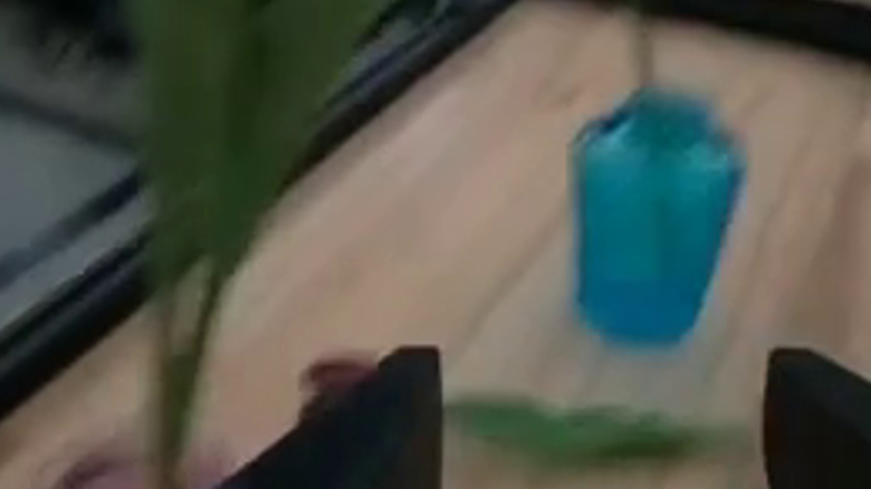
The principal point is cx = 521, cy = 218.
[request] Where is the blue vase located with respect to the camera? Answer as x, y, z in centimetres, with axes x right, y down, z forward.
[reply] (5.4, -2.3, 42.4)
